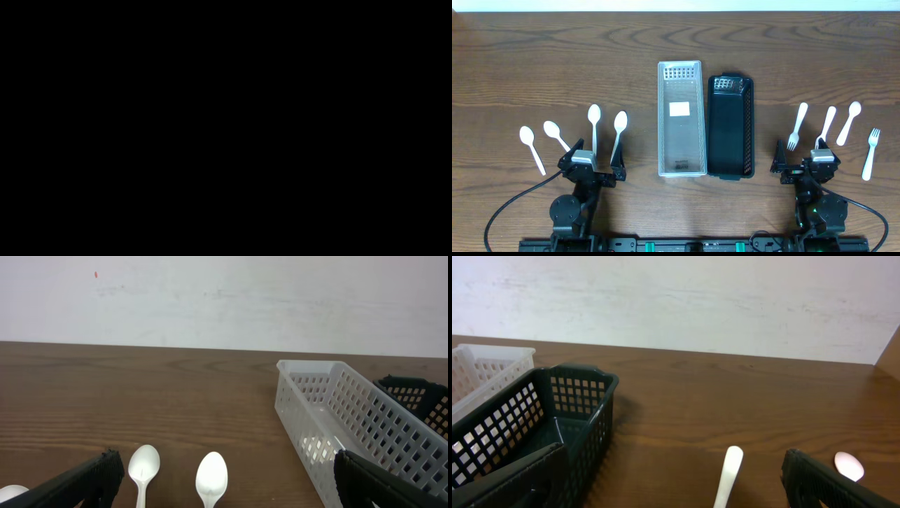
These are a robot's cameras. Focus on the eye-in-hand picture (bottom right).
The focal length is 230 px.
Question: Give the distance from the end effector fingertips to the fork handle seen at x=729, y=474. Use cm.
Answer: 22

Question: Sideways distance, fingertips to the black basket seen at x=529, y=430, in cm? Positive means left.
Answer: 20

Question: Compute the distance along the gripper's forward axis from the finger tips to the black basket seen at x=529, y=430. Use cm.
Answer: 18

